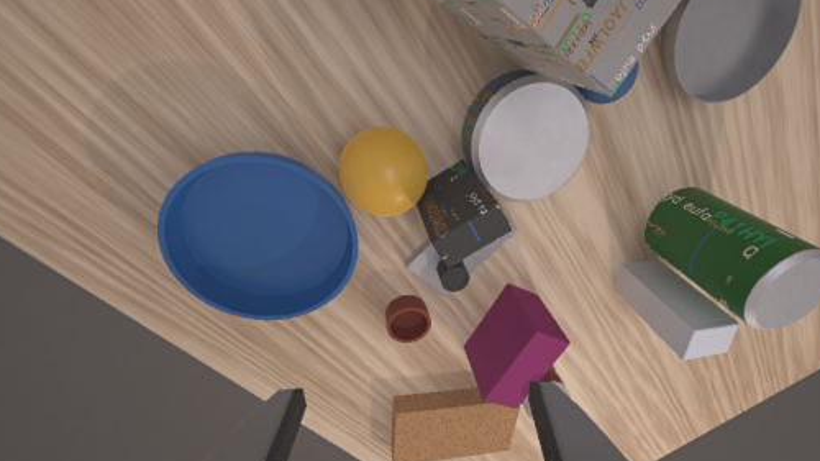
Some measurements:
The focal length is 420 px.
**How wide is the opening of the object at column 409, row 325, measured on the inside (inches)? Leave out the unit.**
1.2

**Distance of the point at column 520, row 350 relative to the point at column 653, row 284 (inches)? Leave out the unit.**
5.4

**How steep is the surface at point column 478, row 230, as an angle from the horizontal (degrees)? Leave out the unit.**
0

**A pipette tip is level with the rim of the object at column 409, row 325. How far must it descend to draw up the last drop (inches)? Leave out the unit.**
0.6

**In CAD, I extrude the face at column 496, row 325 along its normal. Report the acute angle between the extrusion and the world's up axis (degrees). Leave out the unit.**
90

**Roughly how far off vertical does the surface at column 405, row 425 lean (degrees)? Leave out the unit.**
90

